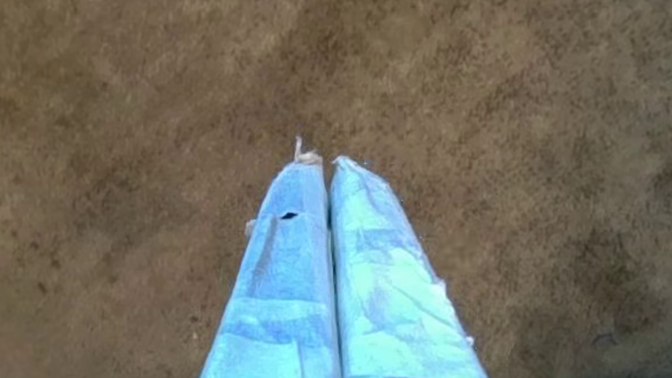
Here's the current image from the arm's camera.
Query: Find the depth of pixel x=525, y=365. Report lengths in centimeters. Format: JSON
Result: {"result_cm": 56.4}
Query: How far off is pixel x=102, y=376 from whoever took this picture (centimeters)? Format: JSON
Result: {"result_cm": 53.9}
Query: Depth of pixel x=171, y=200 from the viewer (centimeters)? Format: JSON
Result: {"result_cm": 53.4}
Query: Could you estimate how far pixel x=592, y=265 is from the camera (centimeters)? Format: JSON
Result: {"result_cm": 56.3}
